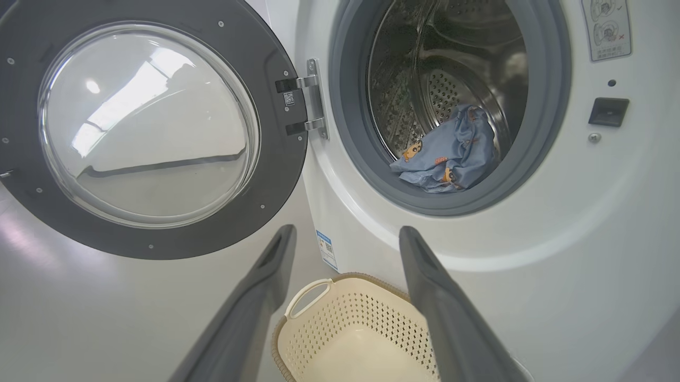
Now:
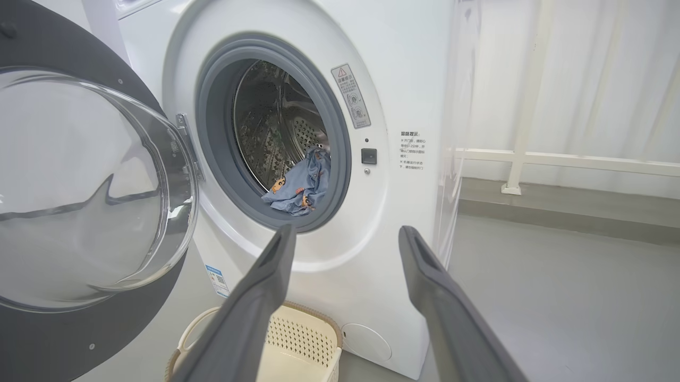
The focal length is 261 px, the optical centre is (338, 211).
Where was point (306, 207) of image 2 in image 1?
[448, 183]
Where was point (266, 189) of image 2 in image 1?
[394, 155]
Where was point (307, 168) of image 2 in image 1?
[455, 131]
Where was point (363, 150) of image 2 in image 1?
[598, 102]
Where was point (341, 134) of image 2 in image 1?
[560, 73]
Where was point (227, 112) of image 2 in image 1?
[363, 57]
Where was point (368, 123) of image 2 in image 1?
[627, 51]
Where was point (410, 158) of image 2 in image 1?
out of view
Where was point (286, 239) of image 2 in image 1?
on the gripper
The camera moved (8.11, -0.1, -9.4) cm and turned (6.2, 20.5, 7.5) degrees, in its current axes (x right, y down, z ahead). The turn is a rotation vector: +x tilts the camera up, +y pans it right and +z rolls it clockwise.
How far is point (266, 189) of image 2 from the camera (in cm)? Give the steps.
In image 1: (394, 155)
Lens distortion: small
Without the rotation = (394, 155) rotated by (-6.2, -20.5, -7.5) degrees = (294, 184)
Disparity in x = 294 − 266 = 28 px
Pixels from centre = 294 − 338 = -44 px
Depth = (focal length × move right − pixels from centre × move ahead) / disparity = (261 × 8.11 − (-44) × (-9.4)) / 28 = (2116.71 − 413.6) / 28 = 1703.11 / 28 = 60.8 cm
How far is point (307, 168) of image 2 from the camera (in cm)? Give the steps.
In image 1: (455, 131)
Lens distortion: small
Without the rotation = (455, 131) rotated by (-6.2, -20.5, -7.5) degrees = (345, 159)
Disparity in x = 345 − 307 = 38 px
Pixels from centre = 345 − 338 = 7 px
Depth = (focal length × move right − pixels from centre × move ahead) / disparity = (261 × 8.11 − 7 × (-9.4)) / 38 = (2116.71 − (-65.8)) / 38 = 2182.51 / 38 = 57.4 cm
